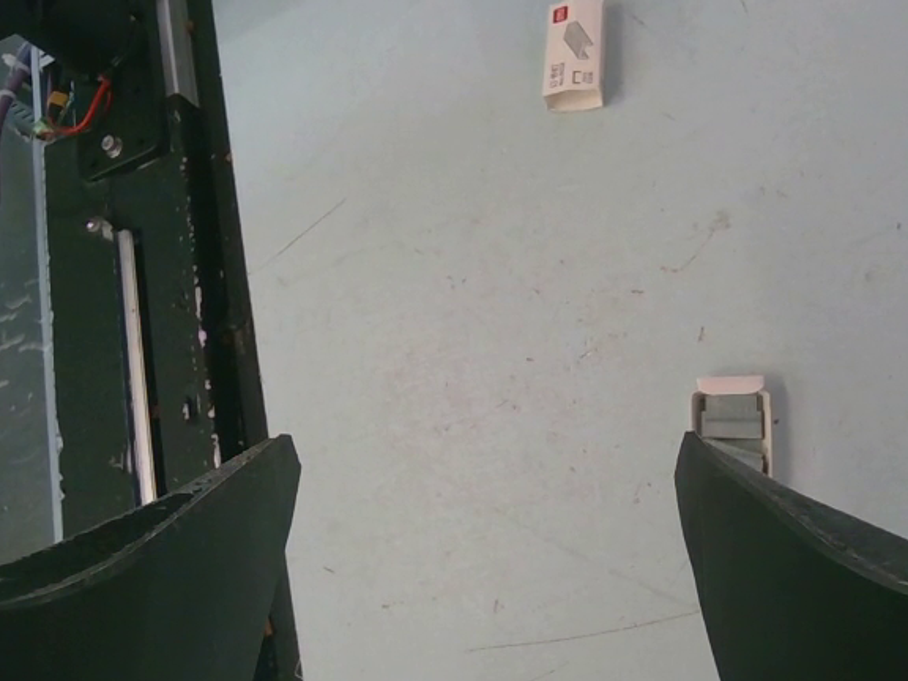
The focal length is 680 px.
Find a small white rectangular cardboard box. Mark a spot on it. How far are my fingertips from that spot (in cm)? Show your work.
Where the fingertips would meet: pixel (483, 455), depth ≈ 14.9 cm
Small white rectangular cardboard box: pixel (571, 85), depth ≈ 34.6 cm
Forward = object depth - fingertip depth = 34.6 - 14.9 = 19.7 cm
Right of the fingertips ≈ 4.2 cm
Down from the fingertips ≈ -16.6 cm
Total distance = √(forward² + right² + down²) = √(19.7² + 4.2² + (-16.6)²) = 26.1 cm
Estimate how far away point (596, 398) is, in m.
0.333
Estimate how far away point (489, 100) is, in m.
0.380
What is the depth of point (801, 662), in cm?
9.0
